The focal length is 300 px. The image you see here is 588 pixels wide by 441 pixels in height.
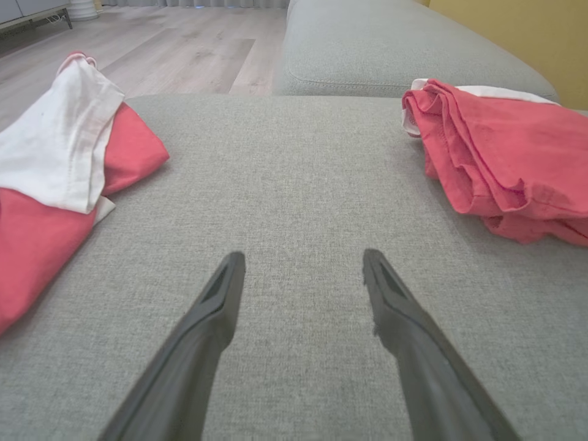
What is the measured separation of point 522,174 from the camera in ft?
0.56

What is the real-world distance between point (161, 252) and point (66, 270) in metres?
0.06

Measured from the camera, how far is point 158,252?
181 mm

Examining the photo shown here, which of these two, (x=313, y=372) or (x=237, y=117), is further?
(x=237, y=117)

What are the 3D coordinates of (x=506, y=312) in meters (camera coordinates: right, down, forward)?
(0.112, 0.048, 0.150)

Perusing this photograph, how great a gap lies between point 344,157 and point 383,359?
16.5 centimetres

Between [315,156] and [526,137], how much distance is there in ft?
0.48

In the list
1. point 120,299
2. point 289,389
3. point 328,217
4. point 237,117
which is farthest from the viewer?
point 237,117

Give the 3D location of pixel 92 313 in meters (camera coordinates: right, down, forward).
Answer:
(-0.105, 0.049, 0.155)

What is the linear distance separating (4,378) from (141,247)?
0.09 m

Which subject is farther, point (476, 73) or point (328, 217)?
point (476, 73)

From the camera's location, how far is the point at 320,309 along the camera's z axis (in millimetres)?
154

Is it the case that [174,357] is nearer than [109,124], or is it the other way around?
[174,357]

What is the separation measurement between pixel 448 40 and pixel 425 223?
0.64 meters

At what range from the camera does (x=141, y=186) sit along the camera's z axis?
8.99 inches

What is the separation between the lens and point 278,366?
13.5 centimetres

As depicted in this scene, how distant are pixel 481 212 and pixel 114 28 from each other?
2.99 m

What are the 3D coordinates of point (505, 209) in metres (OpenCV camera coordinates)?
(0.115, -0.006, 0.157)

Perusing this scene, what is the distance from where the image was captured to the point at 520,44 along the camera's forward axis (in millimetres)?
715

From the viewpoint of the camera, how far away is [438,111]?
0.21 m

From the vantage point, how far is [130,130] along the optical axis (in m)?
0.25

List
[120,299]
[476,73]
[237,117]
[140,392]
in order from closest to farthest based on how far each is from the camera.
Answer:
[140,392] → [120,299] → [237,117] → [476,73]

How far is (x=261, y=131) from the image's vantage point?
0.950 feet
